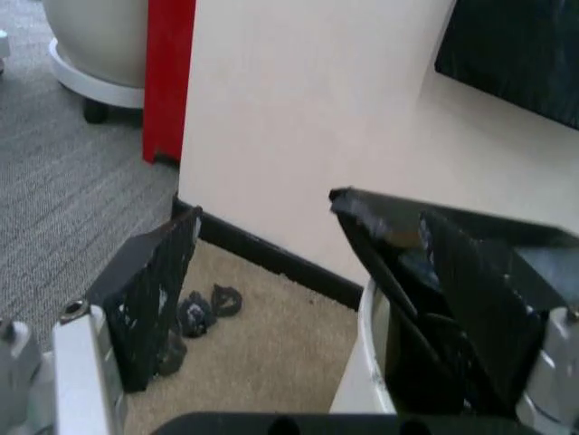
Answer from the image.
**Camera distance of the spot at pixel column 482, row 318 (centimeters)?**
I'd estimate 9.1 cm.

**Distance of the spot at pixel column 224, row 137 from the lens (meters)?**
About 0.575 m.

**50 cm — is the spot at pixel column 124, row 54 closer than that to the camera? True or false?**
False.

